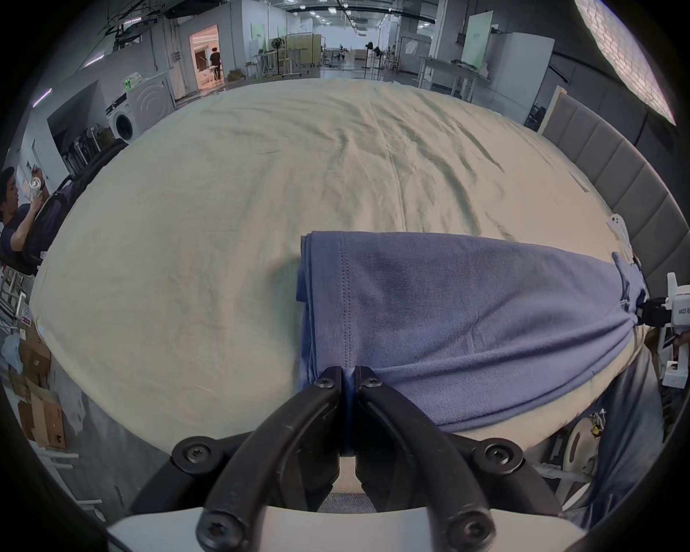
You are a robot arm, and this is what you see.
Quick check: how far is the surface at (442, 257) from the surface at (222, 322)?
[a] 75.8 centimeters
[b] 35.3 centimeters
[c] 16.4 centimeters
[c]
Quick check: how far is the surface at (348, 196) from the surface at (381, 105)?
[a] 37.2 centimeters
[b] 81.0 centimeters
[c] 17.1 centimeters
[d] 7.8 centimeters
[a]
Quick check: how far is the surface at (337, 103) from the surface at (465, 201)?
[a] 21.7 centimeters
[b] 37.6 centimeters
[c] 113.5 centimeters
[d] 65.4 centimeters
[b]
